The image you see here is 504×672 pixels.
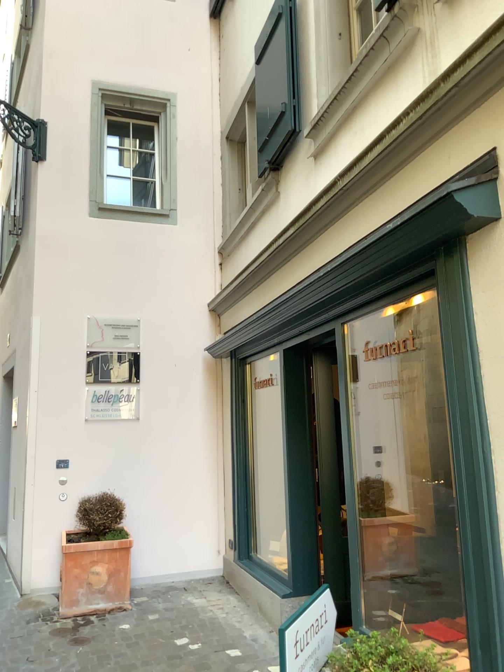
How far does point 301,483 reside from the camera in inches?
161

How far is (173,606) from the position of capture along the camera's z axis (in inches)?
179

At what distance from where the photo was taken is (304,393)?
13.9 ft

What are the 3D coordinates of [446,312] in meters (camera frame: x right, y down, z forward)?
(0.77, -0.09, 2.24)

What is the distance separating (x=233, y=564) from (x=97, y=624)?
3.98 feet

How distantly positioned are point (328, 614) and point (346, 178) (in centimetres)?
200

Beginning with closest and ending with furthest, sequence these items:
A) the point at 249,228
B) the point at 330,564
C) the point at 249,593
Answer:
the point at 330,564 < the point at 249,593 < the point at 249,228

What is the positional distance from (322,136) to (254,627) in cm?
342

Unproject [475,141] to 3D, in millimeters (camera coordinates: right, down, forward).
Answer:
(838, -726, 2111)

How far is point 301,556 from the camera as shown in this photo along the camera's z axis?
13.2ft

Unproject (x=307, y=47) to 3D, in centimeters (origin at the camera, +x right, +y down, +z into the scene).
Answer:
(37, -194, 378)

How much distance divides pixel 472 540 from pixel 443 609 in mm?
1987

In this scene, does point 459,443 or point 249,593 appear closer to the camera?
point 459,443

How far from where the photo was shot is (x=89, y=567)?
4.47 m

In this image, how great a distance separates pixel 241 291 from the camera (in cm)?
487

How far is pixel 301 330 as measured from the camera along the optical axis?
3.76 m

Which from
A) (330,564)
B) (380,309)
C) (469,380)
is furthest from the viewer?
(330,564)

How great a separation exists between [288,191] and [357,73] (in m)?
1.17

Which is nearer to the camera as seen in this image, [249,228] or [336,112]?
[336,112]

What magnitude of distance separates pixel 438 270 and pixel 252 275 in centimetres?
223

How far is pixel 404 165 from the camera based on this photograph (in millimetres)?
2543

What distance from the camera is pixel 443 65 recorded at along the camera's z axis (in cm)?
224
